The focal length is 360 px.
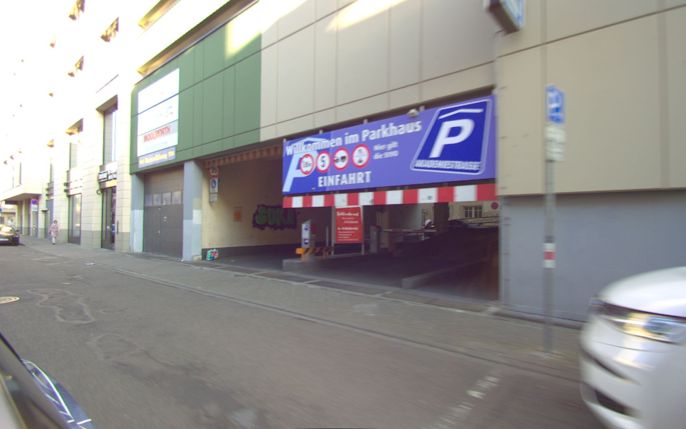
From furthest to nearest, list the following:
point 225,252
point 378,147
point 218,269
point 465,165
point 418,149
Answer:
point 225,252
point 218,269
point 378,147
point 418,149
point 465,165

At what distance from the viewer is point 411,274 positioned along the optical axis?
10150 millimetres

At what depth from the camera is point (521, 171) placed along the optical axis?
19.8 feet

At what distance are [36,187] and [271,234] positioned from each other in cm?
2775

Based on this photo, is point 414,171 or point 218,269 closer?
point 414,171

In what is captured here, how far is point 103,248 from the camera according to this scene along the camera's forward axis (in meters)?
21.5

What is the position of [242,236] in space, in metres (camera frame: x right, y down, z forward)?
(-4.31, 1.01, 16.05)

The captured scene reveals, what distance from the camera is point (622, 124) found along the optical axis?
16.9 ft

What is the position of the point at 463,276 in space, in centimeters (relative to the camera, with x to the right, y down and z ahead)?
(353, 171, 1001)

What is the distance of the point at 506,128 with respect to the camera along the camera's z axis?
6231 millimetres

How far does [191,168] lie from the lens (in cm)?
1414

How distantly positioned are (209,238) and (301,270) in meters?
5.93

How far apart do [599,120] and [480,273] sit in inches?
246

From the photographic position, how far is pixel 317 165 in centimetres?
949

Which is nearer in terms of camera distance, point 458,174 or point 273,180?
point 458,174

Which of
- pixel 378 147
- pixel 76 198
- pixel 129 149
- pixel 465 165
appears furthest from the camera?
pixel 76 198

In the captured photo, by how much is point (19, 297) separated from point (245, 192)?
948cm

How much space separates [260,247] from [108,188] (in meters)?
11.1

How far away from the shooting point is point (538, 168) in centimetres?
587

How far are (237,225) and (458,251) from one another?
31.7 feet

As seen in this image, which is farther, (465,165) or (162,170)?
(162,170)

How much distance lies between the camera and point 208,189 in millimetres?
14807

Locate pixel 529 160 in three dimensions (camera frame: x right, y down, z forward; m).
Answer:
(3.20, -0.86, 5.94)
